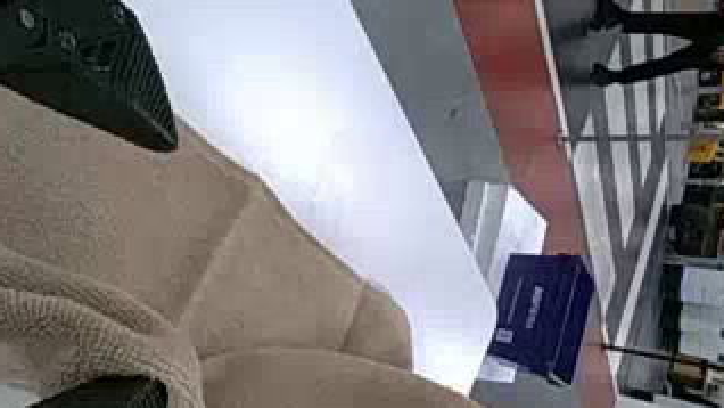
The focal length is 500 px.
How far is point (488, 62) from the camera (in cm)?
240.8
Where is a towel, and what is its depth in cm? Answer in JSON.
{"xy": [140, 263], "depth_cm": 32.2}
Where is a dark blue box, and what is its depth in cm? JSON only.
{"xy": [545, 302], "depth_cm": 211.0}
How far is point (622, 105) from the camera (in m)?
4.54
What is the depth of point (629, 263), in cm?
551.1
